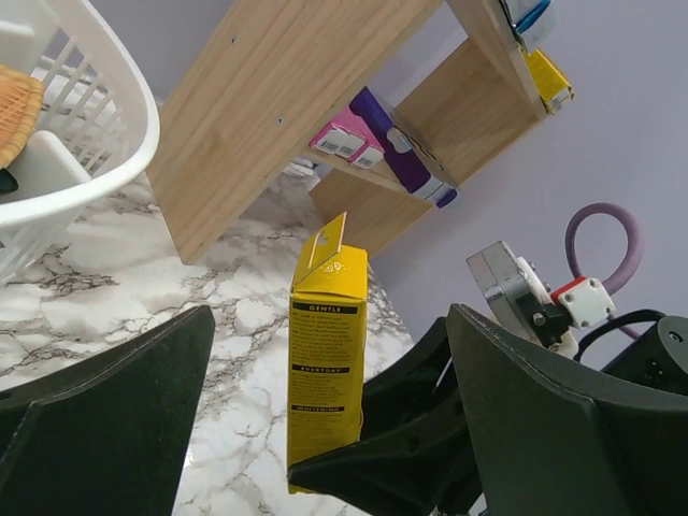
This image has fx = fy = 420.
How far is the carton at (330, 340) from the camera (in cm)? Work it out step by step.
Real size: about 3.4 cm
Endpoints: (290, 339), (365, 341)
Apparent size = sqrt((365 - 290)^2 + (341 - 339)^2) = 75 px
Depth = focal length * real size / apparent size = 420 * 3.4 / 75 = 19.0 cm
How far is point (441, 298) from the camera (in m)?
0.866
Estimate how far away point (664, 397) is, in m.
0.070
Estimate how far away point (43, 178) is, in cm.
33.6
